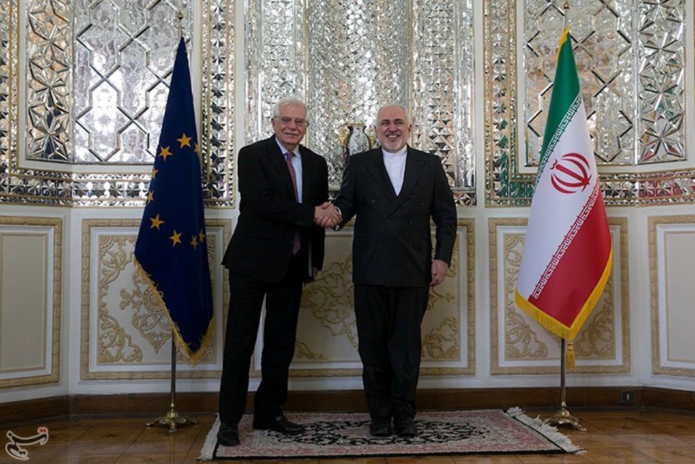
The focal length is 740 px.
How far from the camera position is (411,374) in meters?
3.68

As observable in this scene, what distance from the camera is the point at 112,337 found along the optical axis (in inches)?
169

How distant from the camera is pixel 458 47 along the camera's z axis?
450 cm

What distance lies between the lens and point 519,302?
13.3 ft

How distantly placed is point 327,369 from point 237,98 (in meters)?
1.68

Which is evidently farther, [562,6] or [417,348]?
[562,6]

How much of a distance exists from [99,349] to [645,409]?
10.5ft

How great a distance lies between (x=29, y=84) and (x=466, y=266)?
8.90 ft

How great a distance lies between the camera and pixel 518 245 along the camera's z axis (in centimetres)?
445

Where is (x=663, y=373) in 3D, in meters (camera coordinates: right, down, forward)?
(1.87, 0.84, 4.38)

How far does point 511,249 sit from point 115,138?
95.9 inches

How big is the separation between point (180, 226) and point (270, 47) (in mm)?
1254

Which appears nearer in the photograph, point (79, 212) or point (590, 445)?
point (590, 445)

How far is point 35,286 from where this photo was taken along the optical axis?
13.6 ft

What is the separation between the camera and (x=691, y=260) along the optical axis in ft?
14.1

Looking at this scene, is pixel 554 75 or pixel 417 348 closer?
pixel 417 348

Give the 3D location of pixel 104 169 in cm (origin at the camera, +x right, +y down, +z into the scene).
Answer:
(-141, -36, 432)

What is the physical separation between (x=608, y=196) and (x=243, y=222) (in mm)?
2250

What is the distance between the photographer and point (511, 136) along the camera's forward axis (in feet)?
14.7

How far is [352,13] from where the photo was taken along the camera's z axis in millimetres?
4645

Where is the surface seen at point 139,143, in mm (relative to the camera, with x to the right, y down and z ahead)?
(-1226, -523, 4367)
